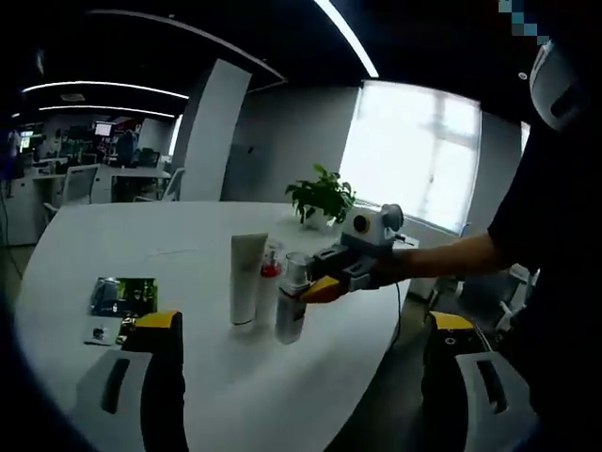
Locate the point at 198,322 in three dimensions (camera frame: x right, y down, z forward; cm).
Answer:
(-19.2, 17.3, 29.0)

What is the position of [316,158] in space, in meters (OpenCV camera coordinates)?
(0.168, -0.981, 2.794)

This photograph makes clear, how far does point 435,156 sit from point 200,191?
3.30 m

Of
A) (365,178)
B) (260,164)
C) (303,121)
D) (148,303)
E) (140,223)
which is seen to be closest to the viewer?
(148,303)

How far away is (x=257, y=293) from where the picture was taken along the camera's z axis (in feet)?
0.97

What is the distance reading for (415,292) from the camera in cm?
212.9

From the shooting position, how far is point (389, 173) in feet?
7.50

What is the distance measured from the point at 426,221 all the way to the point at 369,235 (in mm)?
2268

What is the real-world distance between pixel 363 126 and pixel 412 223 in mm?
1438

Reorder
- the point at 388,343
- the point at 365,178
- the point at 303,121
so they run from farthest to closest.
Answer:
the point at 303,121
the point at 365,178
the point at 388,343

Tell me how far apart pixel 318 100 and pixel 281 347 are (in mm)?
3264

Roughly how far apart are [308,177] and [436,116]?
204.6 cm

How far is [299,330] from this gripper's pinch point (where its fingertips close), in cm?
13.4

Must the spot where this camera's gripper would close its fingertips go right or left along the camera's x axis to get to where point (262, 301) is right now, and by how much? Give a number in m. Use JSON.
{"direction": "left", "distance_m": 0.067}

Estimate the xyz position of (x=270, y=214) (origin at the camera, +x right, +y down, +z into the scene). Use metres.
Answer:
(-0.215, -0.073, 1.224)

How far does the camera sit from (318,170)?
1.16 meters

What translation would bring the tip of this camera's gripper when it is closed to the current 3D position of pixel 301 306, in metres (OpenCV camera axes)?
(-0.001, 0.042, 0.091)

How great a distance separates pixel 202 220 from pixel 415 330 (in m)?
1.99

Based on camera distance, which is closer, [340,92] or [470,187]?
[470,187]

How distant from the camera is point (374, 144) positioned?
235.1 cm

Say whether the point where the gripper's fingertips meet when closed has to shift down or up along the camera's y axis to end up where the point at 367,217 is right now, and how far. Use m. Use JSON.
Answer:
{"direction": "up", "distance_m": 0.063}

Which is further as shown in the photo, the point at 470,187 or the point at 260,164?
the point at 260,164

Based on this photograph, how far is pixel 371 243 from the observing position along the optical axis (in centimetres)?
26.8

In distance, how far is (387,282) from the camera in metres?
0.30

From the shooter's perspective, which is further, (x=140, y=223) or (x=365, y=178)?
(x=365, y=178)

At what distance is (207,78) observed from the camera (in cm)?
208.0

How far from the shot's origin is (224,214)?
3.223 feet
